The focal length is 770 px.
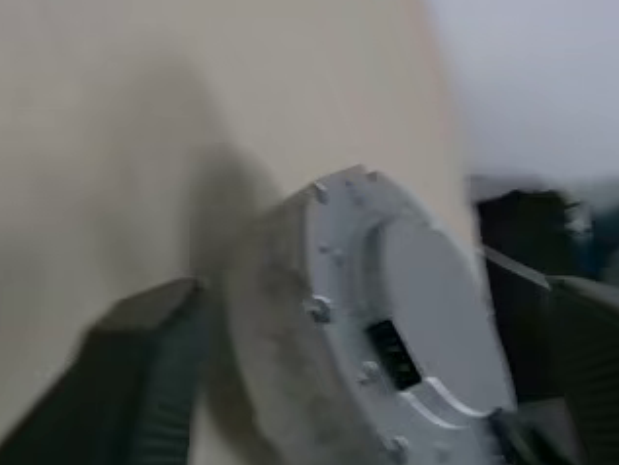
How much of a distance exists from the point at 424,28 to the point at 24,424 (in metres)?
0.637

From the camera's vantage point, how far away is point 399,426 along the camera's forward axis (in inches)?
6.77

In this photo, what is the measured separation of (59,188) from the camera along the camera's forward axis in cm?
15.8

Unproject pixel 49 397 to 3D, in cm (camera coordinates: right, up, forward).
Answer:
(-2.4, -1.6, 7.2)

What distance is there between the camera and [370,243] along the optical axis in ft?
0.634

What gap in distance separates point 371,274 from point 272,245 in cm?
2.5

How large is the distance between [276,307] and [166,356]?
9.9 centimetres

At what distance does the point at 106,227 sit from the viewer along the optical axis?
17.2 cm

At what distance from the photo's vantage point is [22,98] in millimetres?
153

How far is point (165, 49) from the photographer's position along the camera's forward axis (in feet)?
0.715

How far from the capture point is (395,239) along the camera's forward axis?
198 millimetres

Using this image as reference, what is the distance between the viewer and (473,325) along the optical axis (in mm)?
217

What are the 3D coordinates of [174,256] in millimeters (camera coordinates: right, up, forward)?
(-34, -6, 198)

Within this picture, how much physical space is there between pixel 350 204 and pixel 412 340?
41 mm

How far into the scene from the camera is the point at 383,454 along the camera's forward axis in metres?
0.166

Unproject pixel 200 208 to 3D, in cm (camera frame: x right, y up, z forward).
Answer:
(-3.1, 0.7, 21.8)

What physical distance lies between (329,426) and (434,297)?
0.049 meters
